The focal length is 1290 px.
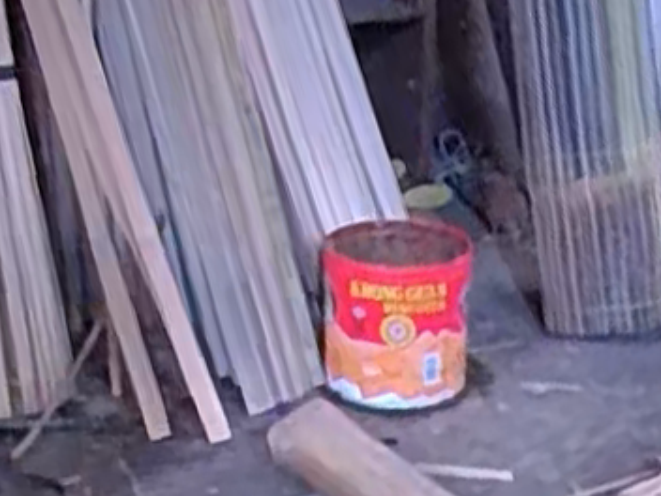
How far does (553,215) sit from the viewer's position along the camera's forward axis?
4.779 ft

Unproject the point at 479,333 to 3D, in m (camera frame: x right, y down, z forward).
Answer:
(0.170, 0.097, 1.466)

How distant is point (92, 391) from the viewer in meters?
1.425

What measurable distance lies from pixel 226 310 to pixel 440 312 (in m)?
0.311

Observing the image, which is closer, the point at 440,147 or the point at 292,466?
the point at 292,466

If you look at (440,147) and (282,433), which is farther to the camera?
(440,147)

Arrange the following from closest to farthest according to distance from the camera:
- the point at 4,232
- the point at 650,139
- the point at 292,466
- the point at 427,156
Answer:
the point at 292,466, the point at 650,139, the point at 4,232, the point at 427,156

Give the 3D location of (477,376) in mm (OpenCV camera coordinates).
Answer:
(167, 146, 1452)

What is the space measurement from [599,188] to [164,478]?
0.568 metres

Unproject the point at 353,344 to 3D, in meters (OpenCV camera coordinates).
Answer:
(0.024, 0.099, 1.317)

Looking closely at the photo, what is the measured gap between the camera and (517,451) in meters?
1.229

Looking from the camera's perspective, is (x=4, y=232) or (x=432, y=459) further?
(x=4, y=232)

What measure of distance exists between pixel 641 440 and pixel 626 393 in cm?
6.3

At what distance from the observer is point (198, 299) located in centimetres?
150.3

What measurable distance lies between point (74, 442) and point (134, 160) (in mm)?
329

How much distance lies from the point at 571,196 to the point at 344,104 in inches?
20.86

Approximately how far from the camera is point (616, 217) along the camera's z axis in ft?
4.622

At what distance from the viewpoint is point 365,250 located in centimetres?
142.4

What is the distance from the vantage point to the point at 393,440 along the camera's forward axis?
1261 millimetres

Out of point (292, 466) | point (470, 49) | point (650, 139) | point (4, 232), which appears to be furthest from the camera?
point (470, 49)

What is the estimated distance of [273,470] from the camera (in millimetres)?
1209

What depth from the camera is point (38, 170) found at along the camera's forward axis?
1572mm

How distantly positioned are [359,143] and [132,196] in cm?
72.4
